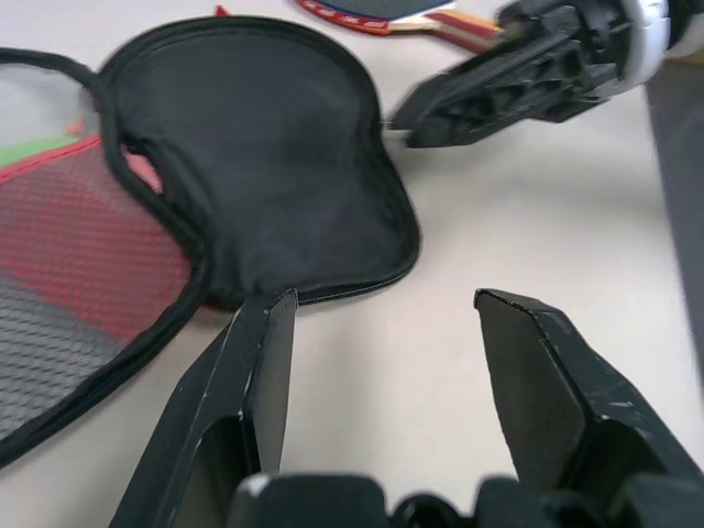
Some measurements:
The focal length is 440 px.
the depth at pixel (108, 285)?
approx. 164 mm

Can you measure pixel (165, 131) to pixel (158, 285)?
approx. 108 mm

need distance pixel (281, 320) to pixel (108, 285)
approx. 110 mm

